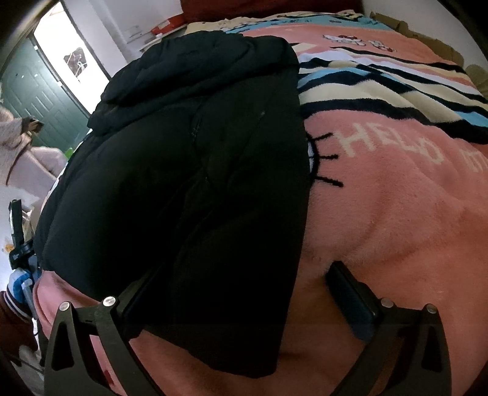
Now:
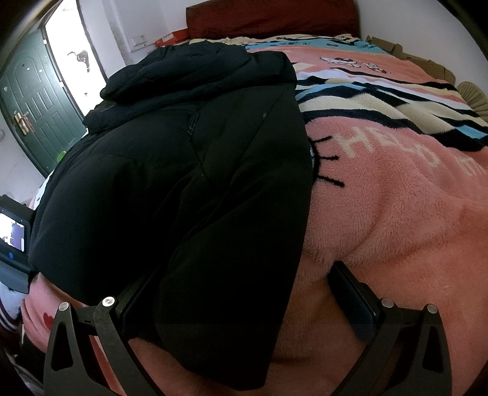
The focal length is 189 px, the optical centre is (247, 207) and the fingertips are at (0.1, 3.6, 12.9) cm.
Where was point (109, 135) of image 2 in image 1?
[115, 138]
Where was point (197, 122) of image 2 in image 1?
[199, 125]
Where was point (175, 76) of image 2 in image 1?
[173, 76]
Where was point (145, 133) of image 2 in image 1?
[150, 138]
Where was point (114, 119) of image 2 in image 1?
[118, 120]
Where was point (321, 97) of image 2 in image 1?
[324, 85]
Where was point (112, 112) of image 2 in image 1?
[116, 114]
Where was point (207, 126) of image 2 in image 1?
[208, 126]
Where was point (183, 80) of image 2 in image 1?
[182, 79]
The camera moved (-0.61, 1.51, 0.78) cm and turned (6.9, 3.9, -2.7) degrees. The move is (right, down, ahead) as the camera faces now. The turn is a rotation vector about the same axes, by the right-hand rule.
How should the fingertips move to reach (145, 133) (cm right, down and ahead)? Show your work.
In image 1: (150, 138)
Lens distortion: noticeable, but triangulation still works here
Corrected for the turn = (150, 138) rotated by (-6.9, -3.9, 2.7) degrees = (140, 156)
Disparity in y = 156 − 133 = 23 px
Pixels from centre = 156 − 207 = -51 px
Depth = (focal length × move down − pixels from centre × move ahead) / disparity = (189 × 1.51 − (-51) × 0.78) / 23 = (285.39 − (-39.78)) / 23 = 325.17 / 23 = 14.1 cm
Right of the camera ≈ -9.2 cm
Down from the camera ≈ -6.6 cm
Offset = (right, down, depth) − fingertips = (-9.2, -6.6, 14.1) − (0.1, 3.6, 12.9) = (-9.3, -10.2, 1.2) cm
Would the fingertips close on that exact spot? no
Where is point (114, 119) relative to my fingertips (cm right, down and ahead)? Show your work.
In image 1: (118, 120)
Lens distortion: noticeable, but triangulation still works here
Corrected for the turn = (118, 120) rotated by (-6.9, -3.9, 2.7) degrees = (109, 137)
Disparity in y = 137 − 119 = 18 px
Pixels from centre = 137 − 207 = -70 px
Depth = (focal length × move down − pixels from centre × move ahead) / disparity = (189 × 1.51 − (-70) × 0.78) / 18 = (285.39 − (-54.6)) / 18 = 339.99 / 18 = 18.9 cm
Right of the camera ≈ -18.3 cm
Down from the camera ≈ -12.1 cm
Offset = (right, down, depth) − fingertips = (-18.3, -12.1, 18.9) − (0.1, 3.6, 12.9) = (-18.4, -15.7, 6.0) cm
Would the fingertips close on that exact spot? no
